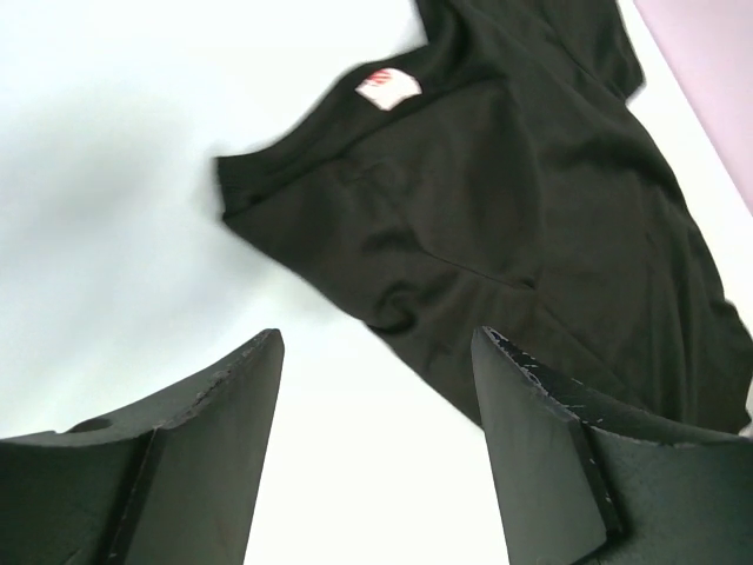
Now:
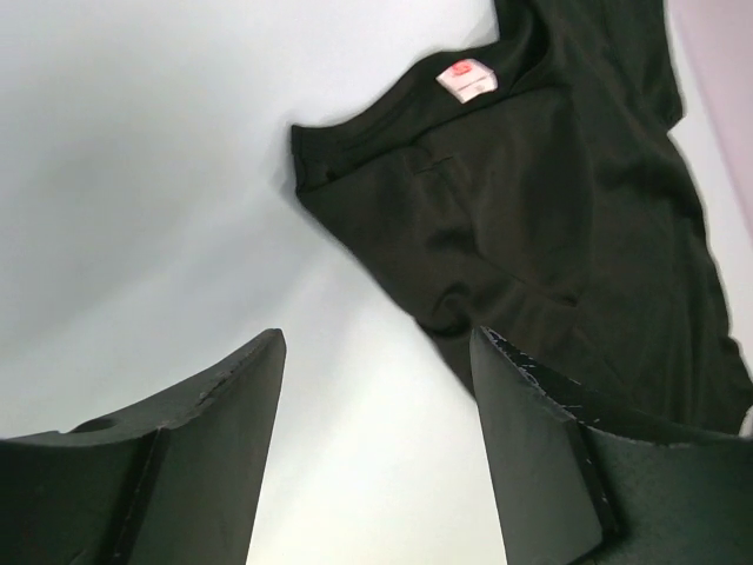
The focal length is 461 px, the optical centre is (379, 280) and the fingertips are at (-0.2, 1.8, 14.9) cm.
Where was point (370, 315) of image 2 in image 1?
[313, 322]
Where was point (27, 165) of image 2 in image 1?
out of view
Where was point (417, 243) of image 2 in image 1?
[351, 249]
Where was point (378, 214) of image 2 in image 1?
[307, 228]
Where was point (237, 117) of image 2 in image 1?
[159, 157]
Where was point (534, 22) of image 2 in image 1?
[456, 21]
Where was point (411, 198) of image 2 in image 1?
[341, 208]
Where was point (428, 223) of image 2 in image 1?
[361, 229]
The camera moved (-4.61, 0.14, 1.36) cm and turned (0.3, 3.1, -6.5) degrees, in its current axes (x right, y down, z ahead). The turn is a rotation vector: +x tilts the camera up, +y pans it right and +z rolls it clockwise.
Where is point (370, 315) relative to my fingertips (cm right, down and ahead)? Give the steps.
In image 1: (313, 322)
Lens distortion: small
Corrected for the turn = (313, 322) rotated by (-0.3, -3.1, 6.5) degrees = (283, 316)
Parallax in x = 283 - 370 = -87 px
Pixels from centre = 283 - 379 = -96 px
Depth = (focal length * move right - pixels from centre * move ahead) / parallax = (461 * (-4.61) - (-96) * 1.36) / (-87) = (-2125.21 - (-130.56)) / (-87) = -1994.65 / (-87) = 22.9 cm
Right of the camera = (x - centre x) * depth / focal length = (370 - 379) * 22.9 / 461 = -0.4 cm
Down from the camera = (y - centre y) * depth / focal length = (315 - 280) * 22.9 / 461 = 1.7 cm
Offset = (right, down, depth) - fingertips = (-0.4, 1.7, 22.9) - (-0.2, 1.8, 14.9) = (-0.2, -0.1, 8.0) cm
If I closed now, would that point be between the fingertips? no
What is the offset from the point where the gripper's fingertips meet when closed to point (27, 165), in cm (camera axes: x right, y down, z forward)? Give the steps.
In image 1: out of view, so can't triangulate
Depth by eye: about 15.2 cm
Right of the camera = (x - centre x) * depth / focal length = (27 - 379) * 15.2 / 461 = -11.6 cm
Down from the camera = (y - centre y) * depth / focal length = (165 - 280) * 15.2 / 461 = -3.8 cm
Offset = (right, down, depth) - fingertips = (-11.6, -3.8, 15.2) - (-0.2, 1.8, 14.9) = (-11.4, -5.6, 0.3) cm
If I closed now, would that point be between the fingertips? no
